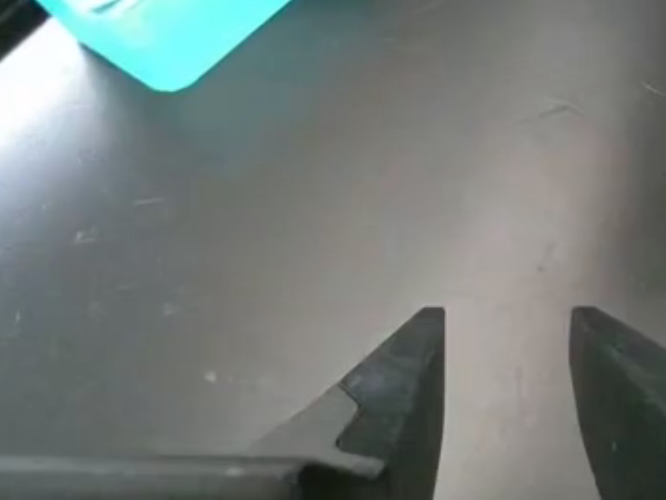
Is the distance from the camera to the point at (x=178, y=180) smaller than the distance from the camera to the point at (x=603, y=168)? no
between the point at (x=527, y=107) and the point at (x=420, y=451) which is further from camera The point at (x=527, y=107).
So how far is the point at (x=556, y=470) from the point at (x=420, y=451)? Estimated: 20.4 cm.
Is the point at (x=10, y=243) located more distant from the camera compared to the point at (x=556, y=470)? yes
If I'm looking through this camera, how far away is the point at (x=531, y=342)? Roughly 27.6 cm.
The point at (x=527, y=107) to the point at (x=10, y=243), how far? Around 29.3 cm, point to point.
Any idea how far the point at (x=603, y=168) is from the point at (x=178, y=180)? Looks like 23.4 cm.
